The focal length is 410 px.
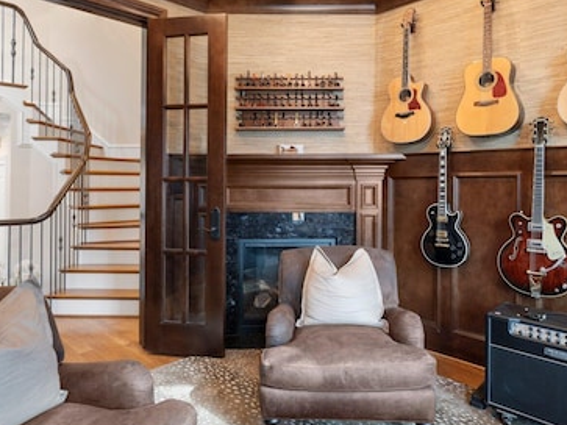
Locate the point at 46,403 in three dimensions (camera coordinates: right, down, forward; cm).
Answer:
(-80, 64, 147)

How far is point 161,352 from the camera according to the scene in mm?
3160

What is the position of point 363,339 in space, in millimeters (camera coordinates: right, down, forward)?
(410, 639, 2127)

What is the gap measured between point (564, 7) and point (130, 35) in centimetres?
496

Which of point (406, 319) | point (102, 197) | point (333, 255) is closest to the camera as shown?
point (406, 319)

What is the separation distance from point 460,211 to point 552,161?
659 mm

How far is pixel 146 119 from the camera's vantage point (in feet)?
10.2

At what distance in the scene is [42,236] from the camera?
13.6ft

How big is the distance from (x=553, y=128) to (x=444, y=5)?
47.7 inches

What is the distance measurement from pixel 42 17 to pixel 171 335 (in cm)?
488

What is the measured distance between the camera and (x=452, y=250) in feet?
9.41

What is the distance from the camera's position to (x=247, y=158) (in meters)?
3.07

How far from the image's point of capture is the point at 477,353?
286 centimetres

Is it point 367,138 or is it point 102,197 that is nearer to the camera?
point 367,138

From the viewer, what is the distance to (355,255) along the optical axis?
2.55m

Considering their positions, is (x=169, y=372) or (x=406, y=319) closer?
(x=406, y=319)

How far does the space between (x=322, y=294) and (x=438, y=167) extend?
4.33 feet

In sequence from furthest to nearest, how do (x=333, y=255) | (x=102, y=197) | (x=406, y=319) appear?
(x=102, y=197) > (x=333, y=255) > (x=406, y=319)

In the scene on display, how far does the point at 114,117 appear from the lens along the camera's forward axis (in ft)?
18.6

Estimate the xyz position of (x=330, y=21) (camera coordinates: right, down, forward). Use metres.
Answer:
(0.40, -1.62, 3.32)

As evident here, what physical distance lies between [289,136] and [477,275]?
1777 millimetres

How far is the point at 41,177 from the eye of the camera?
16.8ft

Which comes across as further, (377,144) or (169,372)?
(377,144)
